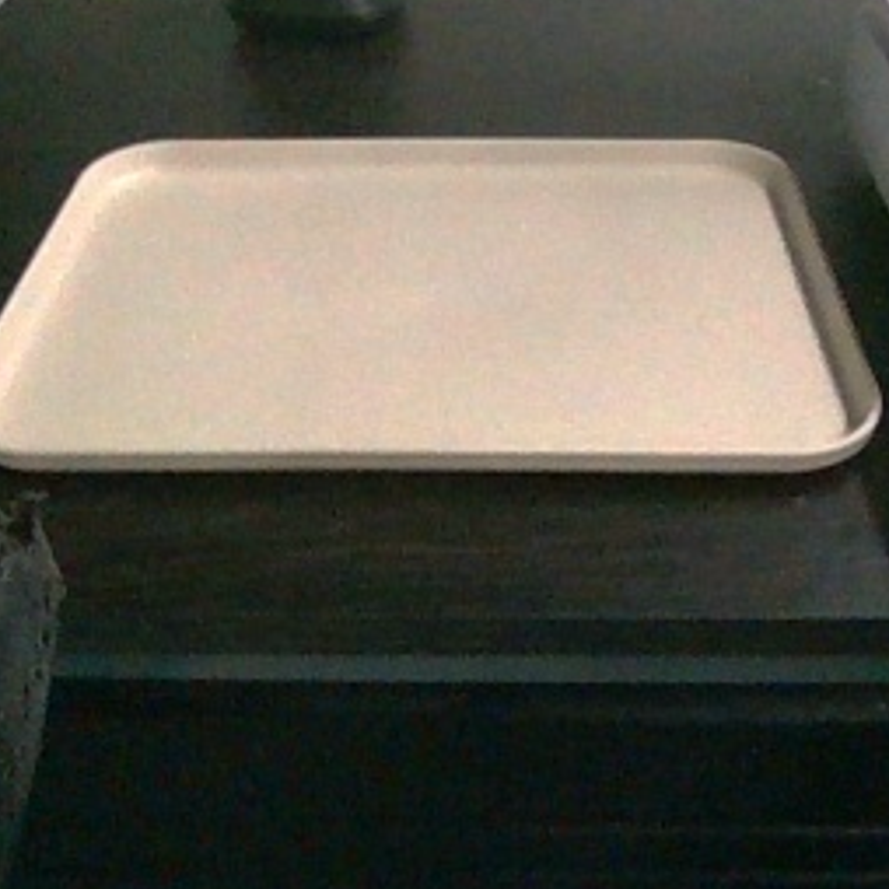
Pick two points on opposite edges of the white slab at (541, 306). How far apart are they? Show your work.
Real span ≈ 29.9 cm
Opposite edges: (8, 306), (841, 306)
Span in the image = 841 - 8 = 833 px
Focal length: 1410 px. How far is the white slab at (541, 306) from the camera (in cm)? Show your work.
Depth = focal length * real span / span in the image = 1410 * 29.9 / 833 = 50.6 cm
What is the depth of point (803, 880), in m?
0.429
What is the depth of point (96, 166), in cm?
60.0
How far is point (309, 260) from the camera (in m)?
0.557
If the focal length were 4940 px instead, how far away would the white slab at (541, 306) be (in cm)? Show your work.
Depth = focal length * real span / span in the image = 4940 * 29.9 / 833 = 177.3 cm
